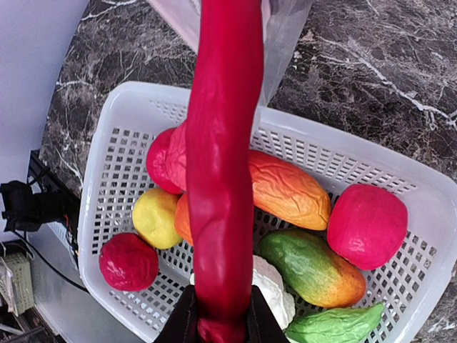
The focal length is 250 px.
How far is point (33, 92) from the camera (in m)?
0.454
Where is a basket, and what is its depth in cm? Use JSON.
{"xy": [138, 110], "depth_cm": 24.5}
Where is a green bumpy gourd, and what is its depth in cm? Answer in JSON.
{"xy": [337, 325], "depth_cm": 16.9}
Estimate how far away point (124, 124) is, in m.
0.249
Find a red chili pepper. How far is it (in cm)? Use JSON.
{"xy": [229, 71], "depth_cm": 5.6}
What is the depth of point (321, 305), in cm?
20.1
